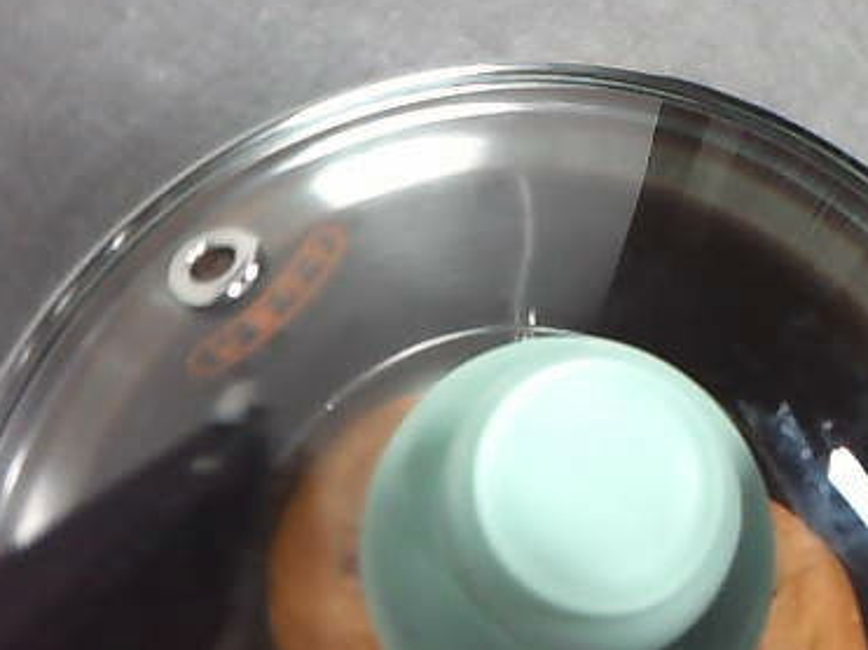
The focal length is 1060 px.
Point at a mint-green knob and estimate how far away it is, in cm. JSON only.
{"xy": [590, 494], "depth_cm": 10.5}
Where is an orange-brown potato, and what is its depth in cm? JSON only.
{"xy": [808, 644], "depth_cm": 14.8}
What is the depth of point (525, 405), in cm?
10.8
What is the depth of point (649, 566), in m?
0.10
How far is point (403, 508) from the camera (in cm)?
11.2
